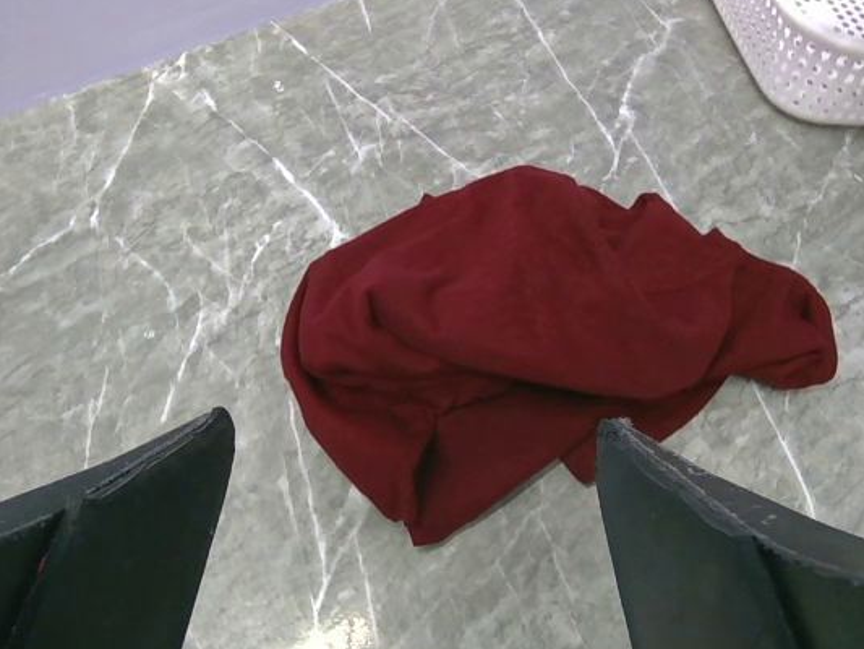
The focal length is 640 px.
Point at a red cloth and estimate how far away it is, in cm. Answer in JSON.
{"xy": [462, 343], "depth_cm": 33.2}
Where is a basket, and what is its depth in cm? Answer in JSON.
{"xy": [825, 51], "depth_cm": 46.1}
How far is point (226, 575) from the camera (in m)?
0.342
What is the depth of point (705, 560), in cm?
8.9
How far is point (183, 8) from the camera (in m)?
0.541
